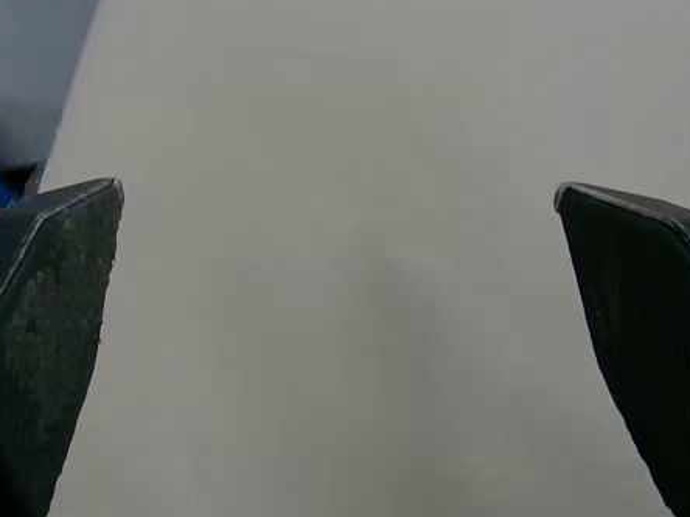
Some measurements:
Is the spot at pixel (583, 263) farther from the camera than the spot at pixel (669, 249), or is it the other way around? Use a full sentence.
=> Between the spot at pixel (583, 263) and the spot at pixel (669, 249), the object deeper in the scene is the spot at pixel (583, 263).
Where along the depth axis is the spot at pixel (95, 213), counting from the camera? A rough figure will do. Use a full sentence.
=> The photo places the spot at pixel (95, 213) at a depth of 3 inches.
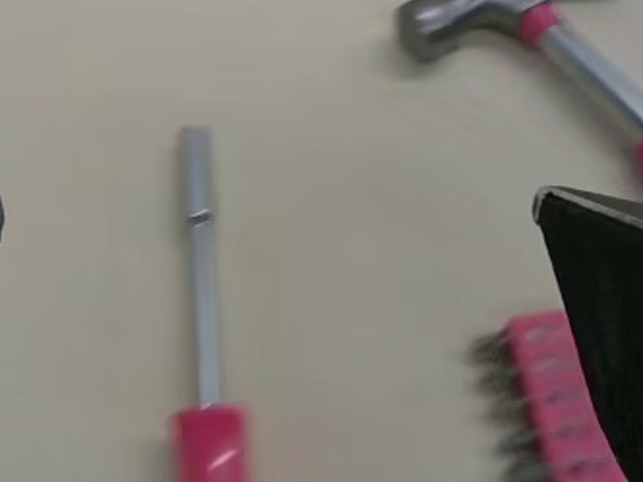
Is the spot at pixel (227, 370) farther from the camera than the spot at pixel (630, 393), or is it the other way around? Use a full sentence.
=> Between the spot at pixel (227, 370) and the spot at pixel (630, 393), the object deeper in the scene is the spot at pixel (227, 370).
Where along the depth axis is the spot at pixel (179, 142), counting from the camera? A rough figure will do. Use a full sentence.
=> The photo places the spot at pixel (179, 142) at a depth of 9 inches.
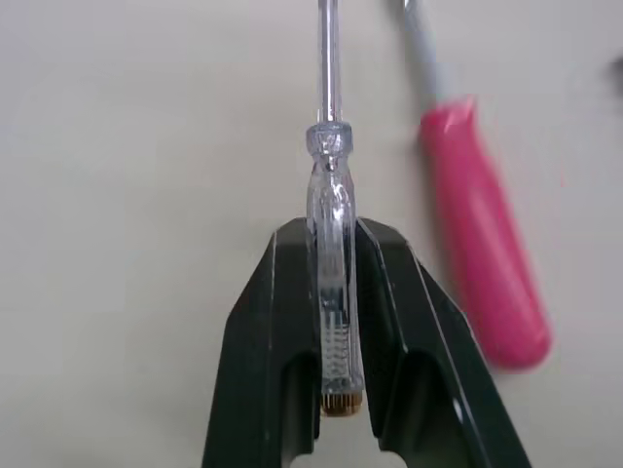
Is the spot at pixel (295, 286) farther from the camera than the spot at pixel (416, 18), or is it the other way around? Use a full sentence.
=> Between the spot at pixel (295, 286) and the spot at pixel (416, 18), the object deeper in the scene is the spot at pixel (416, 18).
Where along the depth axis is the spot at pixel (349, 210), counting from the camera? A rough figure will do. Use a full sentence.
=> The photo places the spot at pixel (349, 210) at a depth of 4 inches.
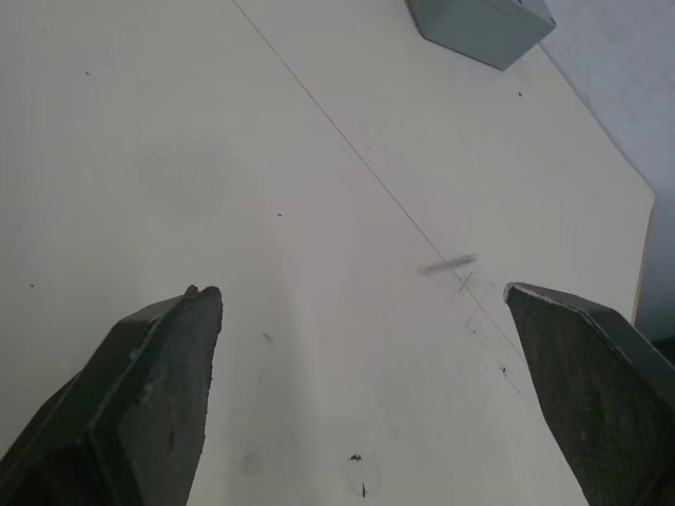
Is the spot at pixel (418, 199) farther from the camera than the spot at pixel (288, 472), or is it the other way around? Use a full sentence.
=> Between the spot at pixel (418, 199) and the spot at pixel (288, 472), the object deeper in the scene is the spot at pixel (418, 199).
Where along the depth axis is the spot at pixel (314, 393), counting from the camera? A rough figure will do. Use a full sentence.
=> The photo places the spot at pixel (314, 393) at a depth of 6 inches.
